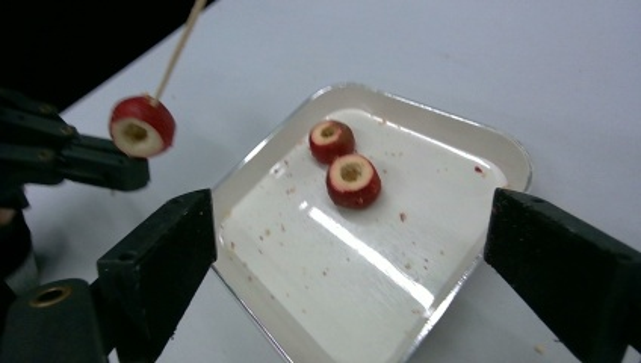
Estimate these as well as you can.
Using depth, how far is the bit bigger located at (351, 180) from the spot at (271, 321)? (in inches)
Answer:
3.3
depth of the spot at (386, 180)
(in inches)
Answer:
7.6
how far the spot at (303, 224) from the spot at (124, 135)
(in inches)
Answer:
4.2
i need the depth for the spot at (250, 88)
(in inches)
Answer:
12.2
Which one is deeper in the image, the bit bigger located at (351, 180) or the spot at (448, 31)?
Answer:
spot at (448, 31)
